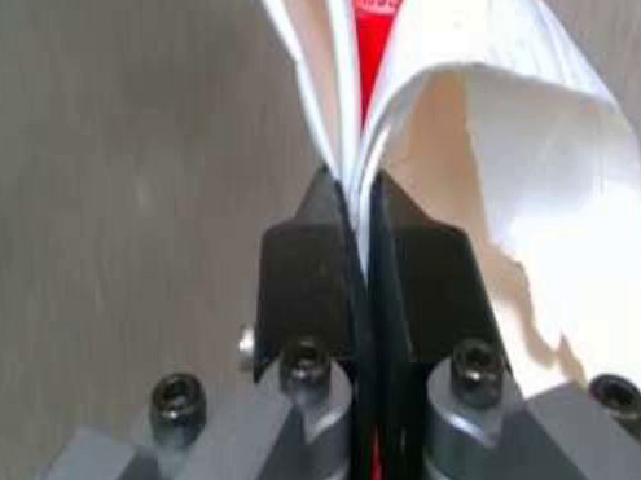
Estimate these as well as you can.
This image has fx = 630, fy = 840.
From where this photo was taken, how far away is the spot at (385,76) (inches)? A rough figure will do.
about 5 inches
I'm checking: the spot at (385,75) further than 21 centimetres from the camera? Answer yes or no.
no
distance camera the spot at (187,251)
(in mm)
about 282 millimetres
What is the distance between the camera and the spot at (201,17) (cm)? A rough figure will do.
about 32 centimetres
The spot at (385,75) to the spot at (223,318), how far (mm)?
about 157 millimetres
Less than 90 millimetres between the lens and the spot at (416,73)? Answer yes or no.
no
